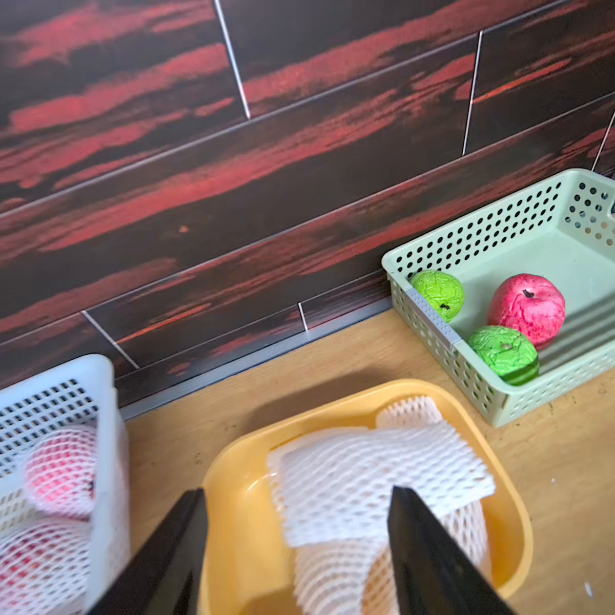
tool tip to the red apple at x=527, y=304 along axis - 0.244 m
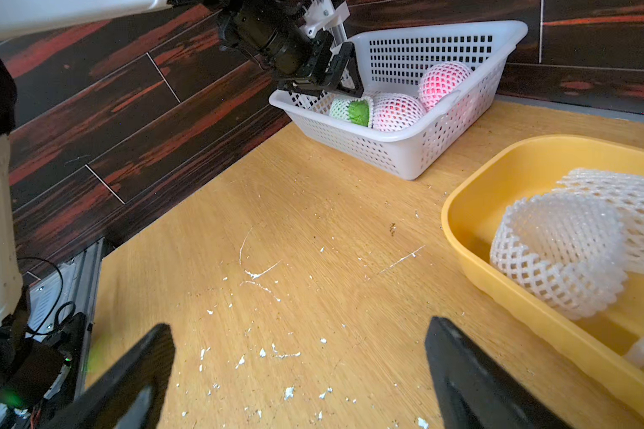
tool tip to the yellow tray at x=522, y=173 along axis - 0.203 m
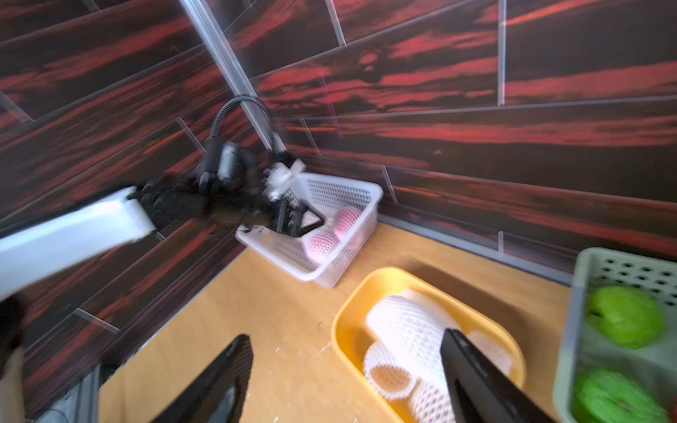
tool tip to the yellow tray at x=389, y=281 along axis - 0.276 m
